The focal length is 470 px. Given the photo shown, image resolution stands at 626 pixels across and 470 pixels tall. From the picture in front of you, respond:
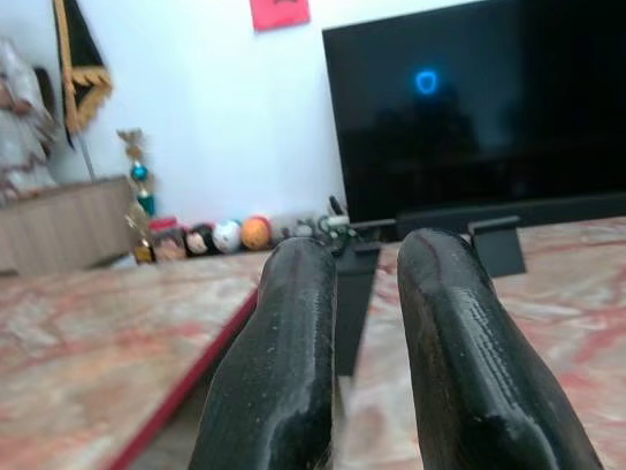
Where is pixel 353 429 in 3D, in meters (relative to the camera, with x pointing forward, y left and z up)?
(0.380, -0.033, -0.159)

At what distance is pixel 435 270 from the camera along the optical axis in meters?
0.082

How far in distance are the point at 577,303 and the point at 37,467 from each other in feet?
1.853

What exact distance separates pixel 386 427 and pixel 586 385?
169mm

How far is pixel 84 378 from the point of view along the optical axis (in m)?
0.575

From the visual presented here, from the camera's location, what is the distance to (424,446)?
8.1 centimetres

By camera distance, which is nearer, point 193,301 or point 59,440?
point 59,440

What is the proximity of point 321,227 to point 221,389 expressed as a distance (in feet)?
5.235

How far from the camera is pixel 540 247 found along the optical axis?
0.725m

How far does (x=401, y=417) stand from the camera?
38.0 cm

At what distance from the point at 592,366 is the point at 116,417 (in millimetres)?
453

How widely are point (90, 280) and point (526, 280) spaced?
2.902 feet

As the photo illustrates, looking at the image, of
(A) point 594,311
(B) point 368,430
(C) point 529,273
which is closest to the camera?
(B) point 368,430

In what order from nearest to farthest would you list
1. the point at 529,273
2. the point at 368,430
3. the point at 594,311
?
the point at 368,430
the point at 594,311
the point at 529,273

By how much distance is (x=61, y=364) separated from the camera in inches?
24.62

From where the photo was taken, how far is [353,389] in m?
0.436

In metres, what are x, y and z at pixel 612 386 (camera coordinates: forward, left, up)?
(0.363, -0.242, -0.123)

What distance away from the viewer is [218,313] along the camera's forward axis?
2.303 feet

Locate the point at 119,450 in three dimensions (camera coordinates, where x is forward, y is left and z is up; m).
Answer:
(0.420, 0.173, -0.192)

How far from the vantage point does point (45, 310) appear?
0.883 metres

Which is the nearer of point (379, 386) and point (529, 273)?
point (379, 386)

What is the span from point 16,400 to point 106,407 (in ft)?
0.450

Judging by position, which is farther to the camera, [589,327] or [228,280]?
[228,280]
